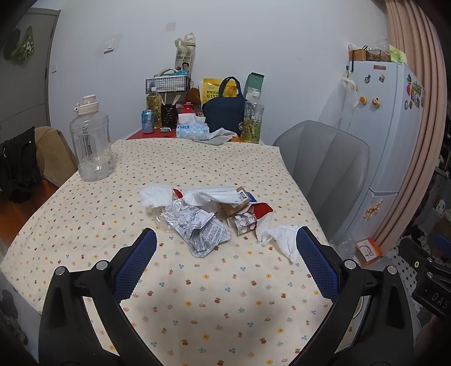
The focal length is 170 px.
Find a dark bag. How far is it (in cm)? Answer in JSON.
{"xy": [223, 112], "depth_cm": 76.6}
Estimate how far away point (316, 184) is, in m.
0.693
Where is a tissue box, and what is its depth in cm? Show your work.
Position in the image: (191, 131)
Edges: (176, 131), (209, 131)
Span in pixels = 209 - 176 = 33 px
Real span: about 13.7 cm
Depth = focal length * real span / span in pixels = 170 * 13.7 / 33 = 70.6 cm
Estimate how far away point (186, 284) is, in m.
0.197
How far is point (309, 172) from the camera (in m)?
0.724
